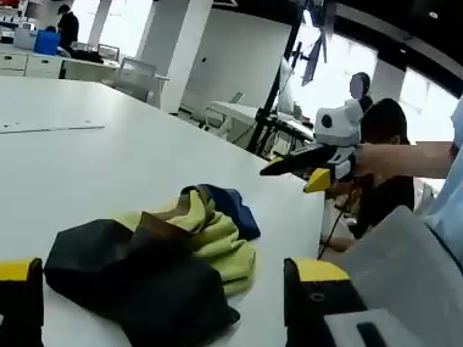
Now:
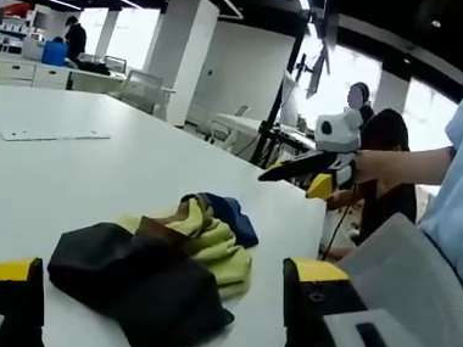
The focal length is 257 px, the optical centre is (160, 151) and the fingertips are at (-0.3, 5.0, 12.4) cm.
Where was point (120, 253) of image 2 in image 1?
[120, 252]
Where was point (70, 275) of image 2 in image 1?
[67, 278]
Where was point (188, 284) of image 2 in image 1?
[191, 282]
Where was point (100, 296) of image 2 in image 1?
[100, 299]
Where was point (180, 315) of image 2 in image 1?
[185, 317]
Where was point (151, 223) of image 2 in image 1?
[151, 219]
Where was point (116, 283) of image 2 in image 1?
[116, 284]
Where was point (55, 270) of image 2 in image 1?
[52, 273]
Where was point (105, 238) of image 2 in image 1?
[103, 236]
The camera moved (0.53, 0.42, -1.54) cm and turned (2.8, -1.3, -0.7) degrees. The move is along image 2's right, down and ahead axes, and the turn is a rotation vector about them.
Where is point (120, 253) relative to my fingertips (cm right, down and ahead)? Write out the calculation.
Match in image 1: (120, 252)
Lens distortion: small
With the camera's turn undone = (120, 252) rotated by (-2.8, 1.3, 0.7) degrees = (124, 266)
Shift in y = 266 - 253 = 13 px
Pixels from centre = 266 - 151 = 115 px
Depth = (focal length · move down - pixels from centre · move ahead) / shift = (257 · 0.42 - 115 · (-1.54)) / 13 = (107.94 - (-177.1)) / 13 = 285.04 / 13 = 21.9 cm
Right of the camera ≈ -3.6 cm
Down from the camera ≈ 9.2 cm
Offset = (right, down, depth) - fingertips = (-3.6, 9.2, 21.9) - (-0.3, 5.0, 12.4) = (-3.3, 4.2, 9.5) cm
Would the fingertips close on that exact spot? no
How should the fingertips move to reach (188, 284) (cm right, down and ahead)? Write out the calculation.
Match in image 1: (191, 282)
Lens distortion: significant, but it mostly cancels in the depth
With the camera's turn undone = (191, 282) rotated by (-2.8, 1.3, 0.7) degrees = (196, 299)
Shift in y = 299 - 284 = 15 px
Pixels from centre = 299 - 151 = 148 px
Depth = (focal length · move down - pixels from centre · move ahead) / shift = (257 · 0.42 - 148 · (-1.54)) / 15 = (107.94 - (-227.92)) / 15 = 335.86 / 15 = 22.4 cm
Right of the camera ≈ 2.7 cm
Down from the camera ≈ 12.9 cm
Offset = (right, down, depth) - fingertips = (2.7, 12.9, 22.4) - (-0.3, 5.0, 12.4) = (3.0, 7.9, 10.0) cm
Would the fingertips close on that exact spot? no
